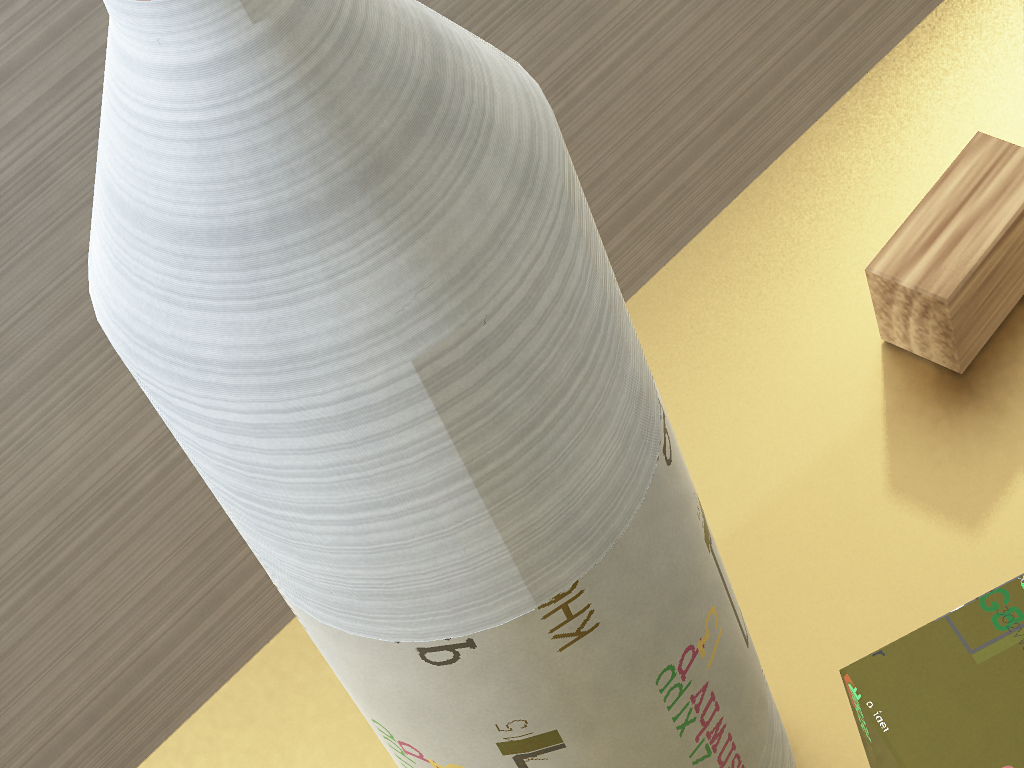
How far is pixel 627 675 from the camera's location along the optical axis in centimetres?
43.6

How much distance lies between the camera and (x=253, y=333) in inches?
13.61

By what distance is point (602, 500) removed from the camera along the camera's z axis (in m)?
0.401

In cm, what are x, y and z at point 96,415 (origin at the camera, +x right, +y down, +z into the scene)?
(-16.7, 1.3, 86.1)

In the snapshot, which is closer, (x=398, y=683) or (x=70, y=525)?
(x=398, y=683)

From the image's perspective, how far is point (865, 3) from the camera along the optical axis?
1.087 m

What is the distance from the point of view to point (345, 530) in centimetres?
38.0

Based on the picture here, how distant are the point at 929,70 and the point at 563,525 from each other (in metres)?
0.333

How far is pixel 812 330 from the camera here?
2.058ft

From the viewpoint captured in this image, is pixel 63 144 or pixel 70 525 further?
pixel 70 525

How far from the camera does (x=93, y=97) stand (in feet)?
2.579

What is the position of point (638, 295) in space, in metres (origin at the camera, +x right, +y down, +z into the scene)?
(0.039, -0.027, 0.654)

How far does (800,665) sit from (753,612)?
2.1cm

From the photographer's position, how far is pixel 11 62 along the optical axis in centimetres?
75.5

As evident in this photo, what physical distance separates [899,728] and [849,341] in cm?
25.7

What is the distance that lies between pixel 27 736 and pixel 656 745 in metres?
0.526

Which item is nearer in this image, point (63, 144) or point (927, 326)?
point (927, 326)

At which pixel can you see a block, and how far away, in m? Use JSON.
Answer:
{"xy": [955, 258], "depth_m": 0.586}
